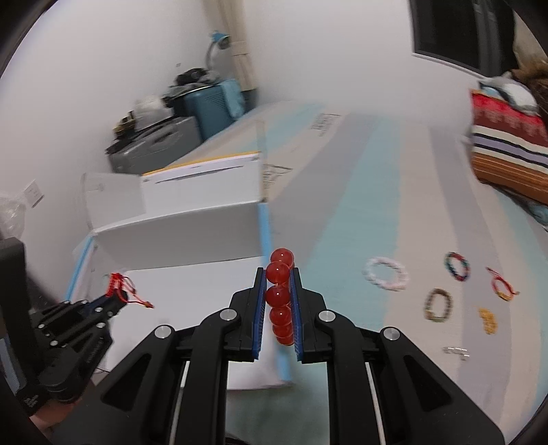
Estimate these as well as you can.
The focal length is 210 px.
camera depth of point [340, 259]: 35 centimeters
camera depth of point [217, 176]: 50 centimeters
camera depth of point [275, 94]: 117 centimeters
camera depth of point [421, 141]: 73 centimeters
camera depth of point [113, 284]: 17 centimeters
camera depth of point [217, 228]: 32 centimeters
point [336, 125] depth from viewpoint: 90 centimeters
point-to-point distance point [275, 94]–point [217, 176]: 98 centimeters
